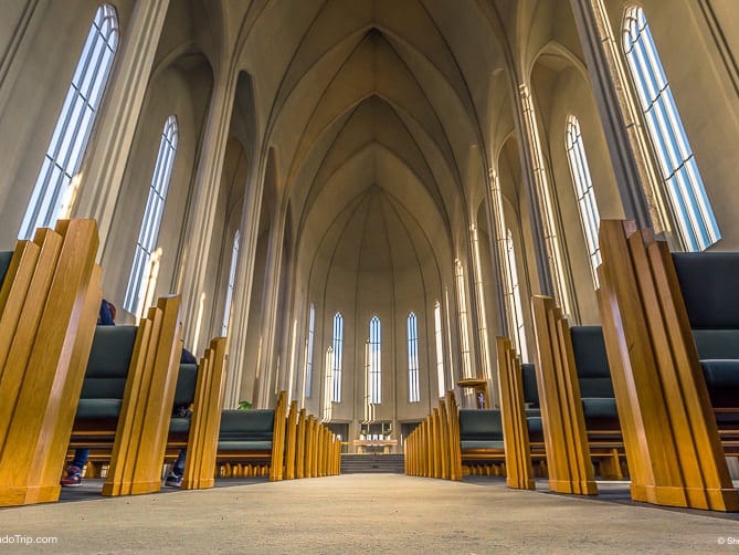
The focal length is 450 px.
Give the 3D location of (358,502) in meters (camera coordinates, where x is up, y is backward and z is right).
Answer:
(-0.91, -1.82, -0.04)

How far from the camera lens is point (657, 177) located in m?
7.06

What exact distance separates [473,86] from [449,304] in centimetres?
833

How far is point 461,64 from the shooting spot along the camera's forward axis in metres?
11.6

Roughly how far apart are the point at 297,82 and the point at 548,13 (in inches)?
252

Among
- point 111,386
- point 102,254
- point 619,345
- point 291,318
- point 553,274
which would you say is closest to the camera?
point 619,345

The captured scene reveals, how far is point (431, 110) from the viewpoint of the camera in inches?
549

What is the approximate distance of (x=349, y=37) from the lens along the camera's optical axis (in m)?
12.6

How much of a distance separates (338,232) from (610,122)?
15.1 metres

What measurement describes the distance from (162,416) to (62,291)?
3.39ft

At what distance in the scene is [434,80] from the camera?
1284cm

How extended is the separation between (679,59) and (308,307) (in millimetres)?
14686

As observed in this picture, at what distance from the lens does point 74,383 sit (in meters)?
2.02

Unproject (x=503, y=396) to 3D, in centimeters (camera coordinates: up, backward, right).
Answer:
(-90, -338, 102)

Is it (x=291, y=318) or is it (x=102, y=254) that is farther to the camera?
(x=291, y=318)

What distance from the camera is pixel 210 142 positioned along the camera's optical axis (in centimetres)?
805

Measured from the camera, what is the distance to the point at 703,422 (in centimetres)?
151

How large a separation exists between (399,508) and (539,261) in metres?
7.19

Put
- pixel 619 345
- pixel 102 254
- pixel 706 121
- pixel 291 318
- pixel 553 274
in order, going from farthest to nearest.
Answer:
pixel 291 318 → pixel 553 274 → pixel 706 121 → pixel 102 254 → pixel 619 345

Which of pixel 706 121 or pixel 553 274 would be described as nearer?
pixel 706 121

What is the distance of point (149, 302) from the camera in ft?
31.8

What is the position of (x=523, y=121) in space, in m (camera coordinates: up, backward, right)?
(2.99, -8.50, 2.94)

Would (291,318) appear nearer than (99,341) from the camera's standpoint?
No
